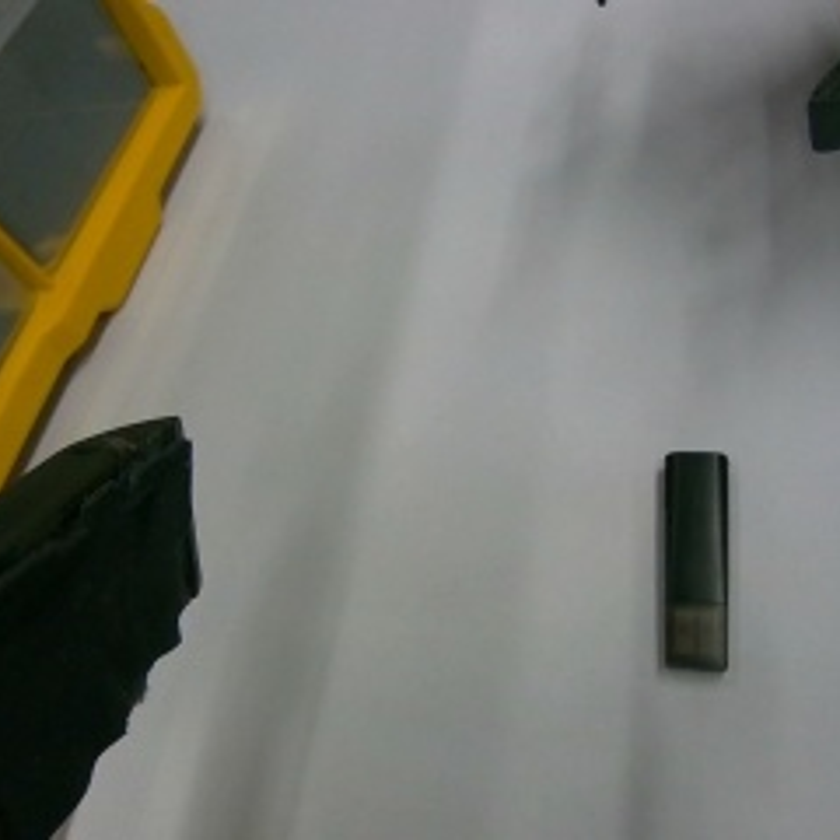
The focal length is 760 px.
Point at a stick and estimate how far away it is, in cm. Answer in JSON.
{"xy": [698, 558], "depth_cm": 20.6}
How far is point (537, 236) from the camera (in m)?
0.29
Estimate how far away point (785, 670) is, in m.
0.20
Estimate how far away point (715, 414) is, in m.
0.24
